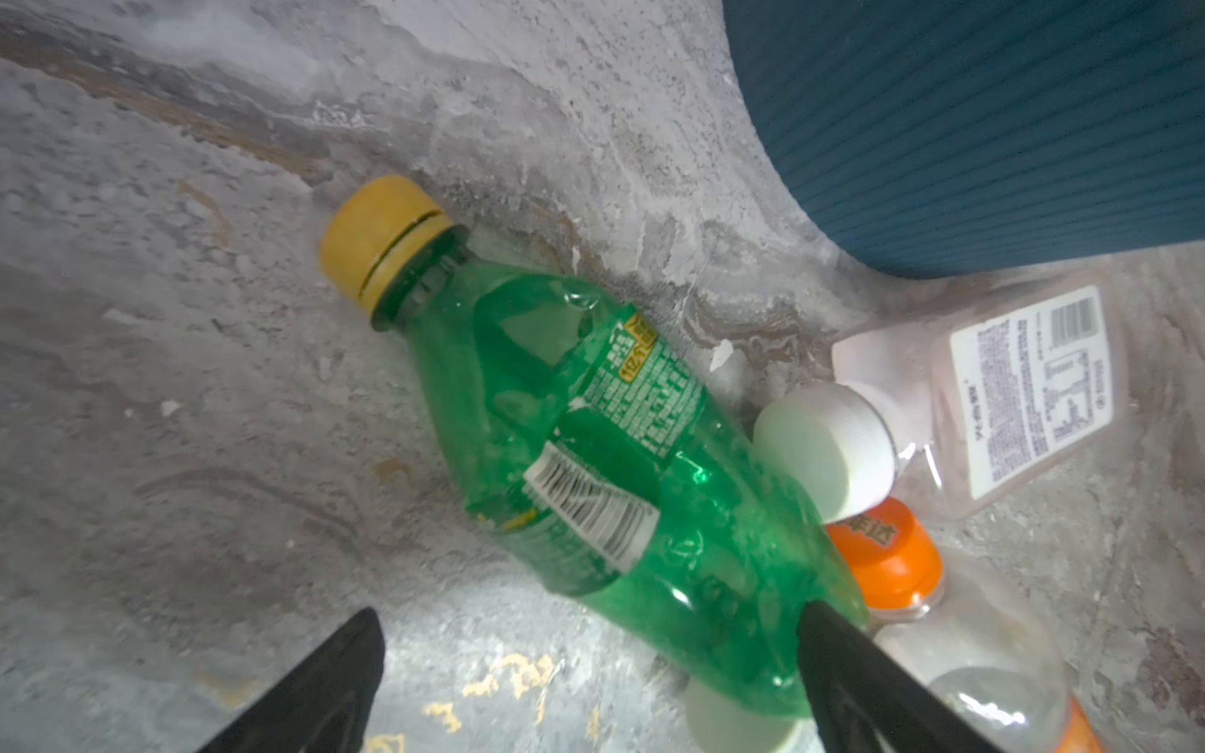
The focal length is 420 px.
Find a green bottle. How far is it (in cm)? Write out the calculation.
Location: (609, 474)
Endpoints: (493, 536), (681, 361)
Size in the image = √((681 - 493)² + (536 - 361)²) = 257 px
Actual size ≈ 6.3 cm
Depth = focal length · actual size / size in the image = 420 · 6.3 / 257 = 10.3 cm
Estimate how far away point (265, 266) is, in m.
0.108
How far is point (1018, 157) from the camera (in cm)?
10.9
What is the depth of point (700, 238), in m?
0.151
